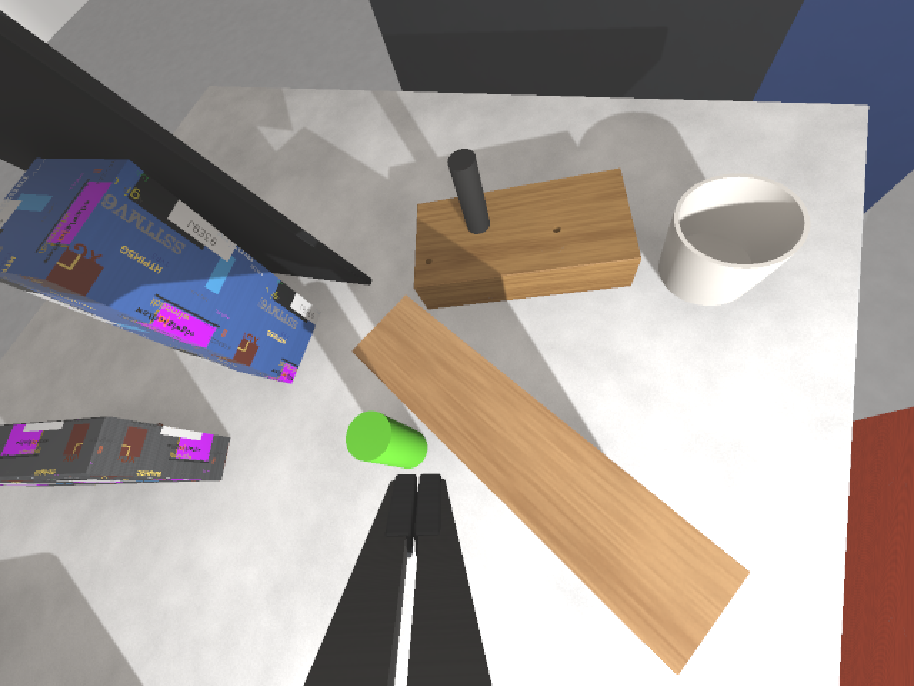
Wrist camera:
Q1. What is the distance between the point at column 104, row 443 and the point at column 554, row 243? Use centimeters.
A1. 24.9 centimetres

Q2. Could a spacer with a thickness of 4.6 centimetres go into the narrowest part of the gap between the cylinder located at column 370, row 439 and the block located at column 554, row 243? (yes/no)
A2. yes

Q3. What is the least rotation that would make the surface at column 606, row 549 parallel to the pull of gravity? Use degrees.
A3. 90°

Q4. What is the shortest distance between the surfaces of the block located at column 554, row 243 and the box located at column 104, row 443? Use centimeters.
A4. 15.7 centimetres

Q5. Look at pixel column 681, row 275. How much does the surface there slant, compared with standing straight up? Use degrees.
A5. 5°

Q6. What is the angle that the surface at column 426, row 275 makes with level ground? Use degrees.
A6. 0°

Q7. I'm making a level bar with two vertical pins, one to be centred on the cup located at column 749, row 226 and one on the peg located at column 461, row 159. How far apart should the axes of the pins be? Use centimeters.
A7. 13.2 centimetres

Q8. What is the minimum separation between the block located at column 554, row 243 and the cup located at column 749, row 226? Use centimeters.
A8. 1.4 centimetres

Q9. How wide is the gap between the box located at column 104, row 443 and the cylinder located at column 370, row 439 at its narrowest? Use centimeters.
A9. 11.5 centimetres

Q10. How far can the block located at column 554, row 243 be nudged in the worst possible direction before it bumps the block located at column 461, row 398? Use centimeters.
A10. 4.1 centimetres

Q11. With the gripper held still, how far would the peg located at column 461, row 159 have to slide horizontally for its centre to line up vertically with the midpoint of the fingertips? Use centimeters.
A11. 15.2 centimetres

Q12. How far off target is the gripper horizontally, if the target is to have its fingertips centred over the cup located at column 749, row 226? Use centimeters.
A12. 18.4 centimetres

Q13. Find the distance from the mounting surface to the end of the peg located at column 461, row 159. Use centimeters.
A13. 4.9 centimetres

